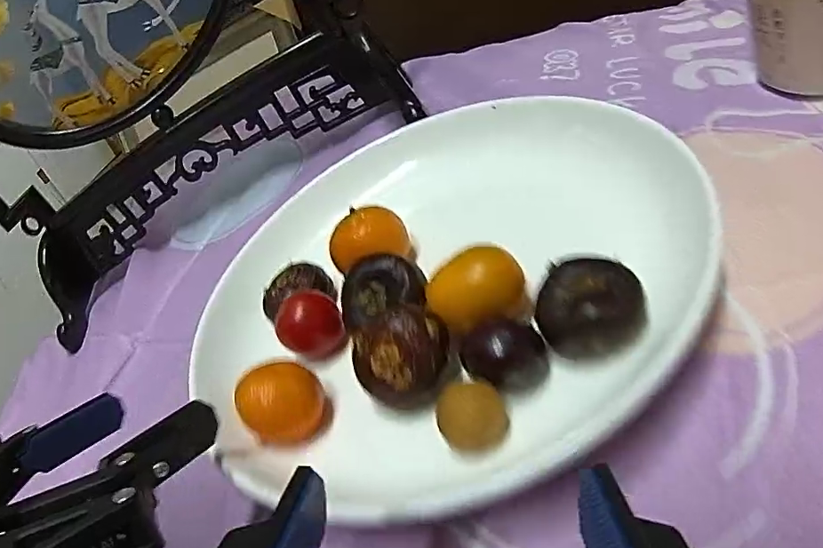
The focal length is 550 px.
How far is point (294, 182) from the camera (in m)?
0.43
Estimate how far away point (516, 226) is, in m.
0.27
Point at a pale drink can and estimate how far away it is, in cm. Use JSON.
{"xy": [797, 21], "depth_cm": 22.8}
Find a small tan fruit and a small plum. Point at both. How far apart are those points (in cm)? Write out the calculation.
Small tan fruit: pixel (473, 414), depth ≈ 18.2 cm
Small plum: pixel (504, 352), depth ≈ 19.2 cm
Gap in the image plane ≈ 2.3 cm
Depth gap = 19.2 - 18.2 = 1.0 cm
Total distance = sqrt(gap in the image plane^2 + depth gap^2) = sqrt(2.3^2 + 1.0^2) = 2.5 cm
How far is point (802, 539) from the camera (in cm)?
13.4
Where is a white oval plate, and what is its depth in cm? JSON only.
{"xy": [553, 141], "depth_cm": 28.5}
